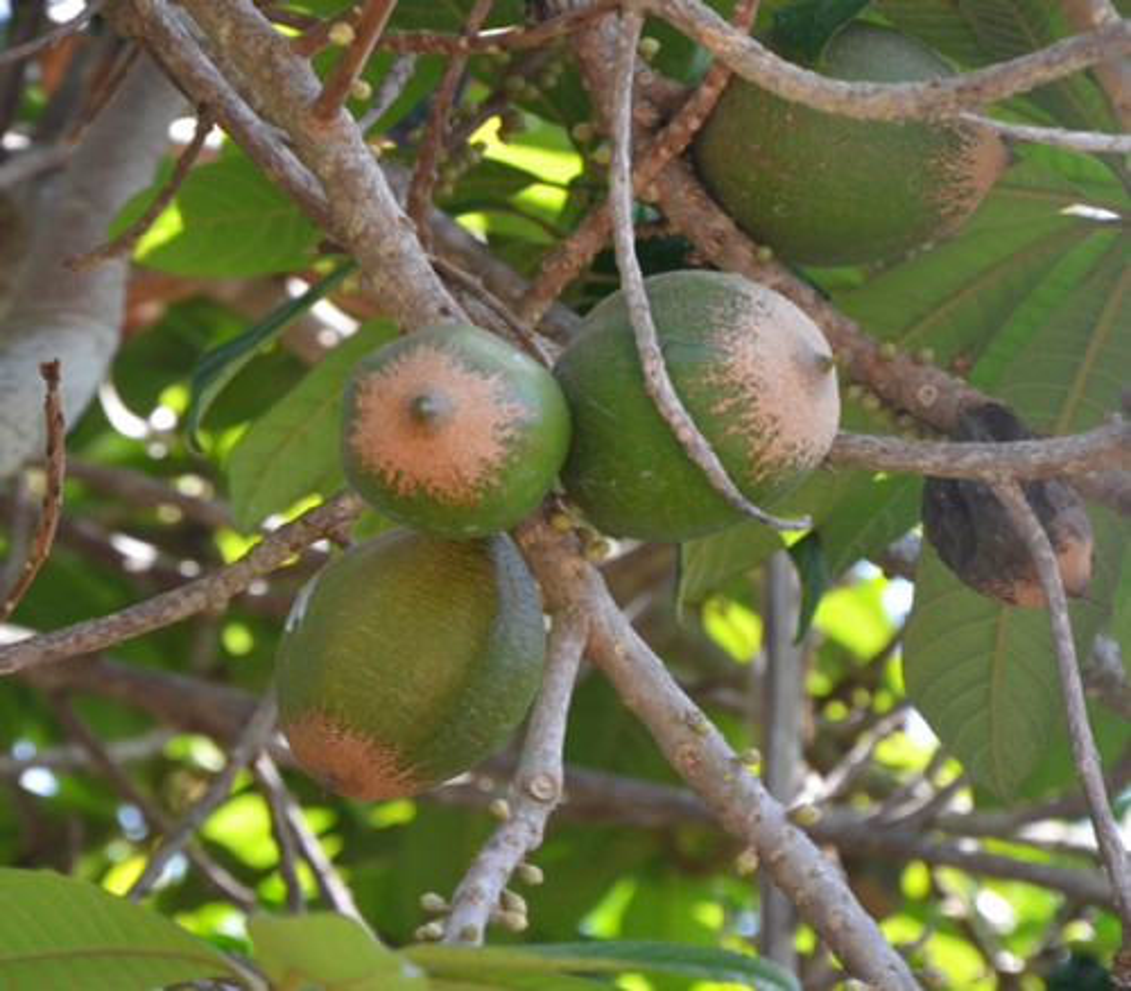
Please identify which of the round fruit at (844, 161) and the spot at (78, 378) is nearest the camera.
the round fruit at (844, 161)

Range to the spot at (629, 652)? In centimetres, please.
64.8 cm

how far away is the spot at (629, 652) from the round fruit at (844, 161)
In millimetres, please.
170 mm

